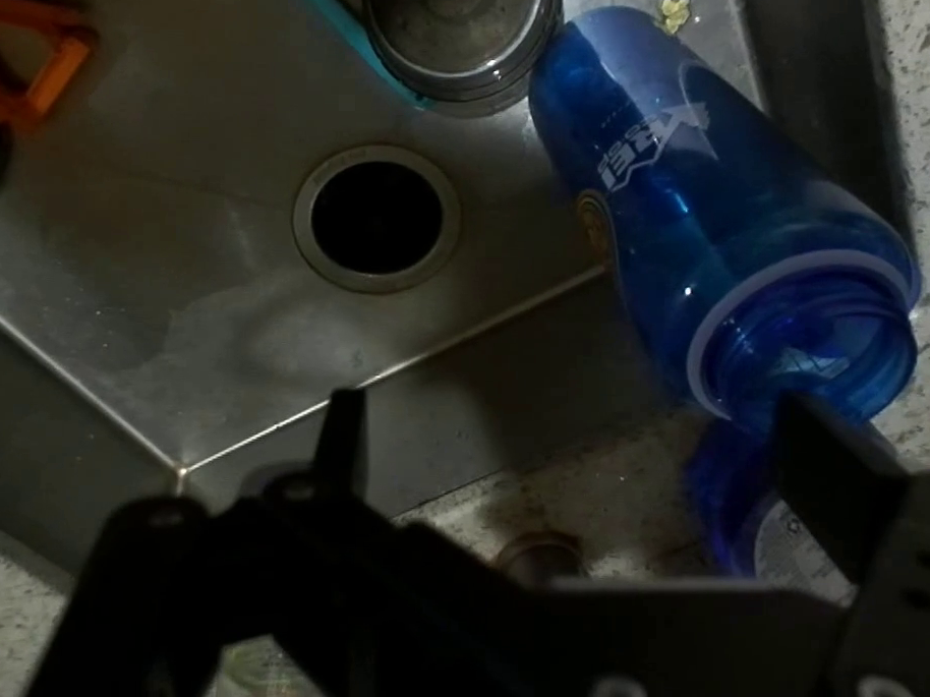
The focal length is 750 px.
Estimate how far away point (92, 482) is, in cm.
53.9
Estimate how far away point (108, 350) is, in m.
0.551
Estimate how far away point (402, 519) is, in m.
0.475
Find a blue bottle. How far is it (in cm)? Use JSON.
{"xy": [766, 273], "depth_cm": 23.4}
